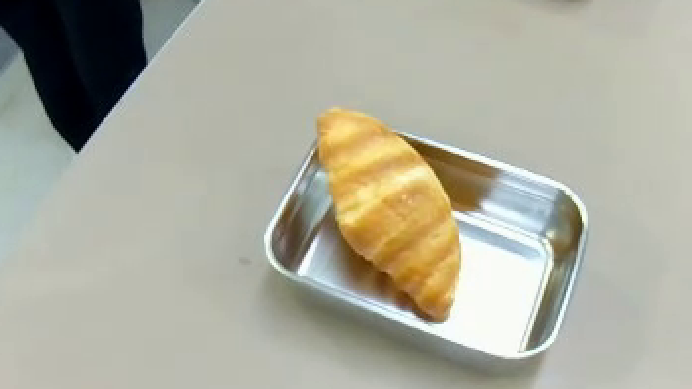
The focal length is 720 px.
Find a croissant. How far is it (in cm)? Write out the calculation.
Location: (395, 218)
Edge pixels: (320, 136), (458, 274)
Size in pixels = √((458 - 320)² + (274 - 136)²) = 195 px
Physical size ≈ 12.3 cm
Depth = focal length · physical size / size in pixels = 720 · 12.3 / 195 = 45.4 cm
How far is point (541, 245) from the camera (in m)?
0.48
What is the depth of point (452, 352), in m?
0.44
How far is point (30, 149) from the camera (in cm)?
173.6
